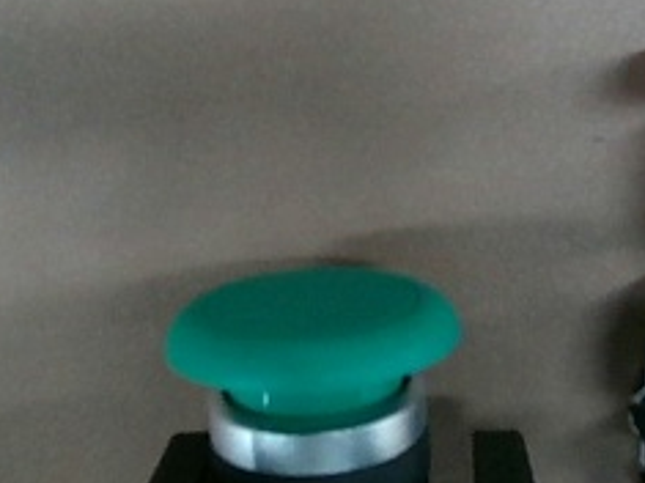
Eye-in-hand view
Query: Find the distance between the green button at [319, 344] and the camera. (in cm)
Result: 13.2 cm
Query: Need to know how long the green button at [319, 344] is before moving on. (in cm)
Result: 3.7 cm
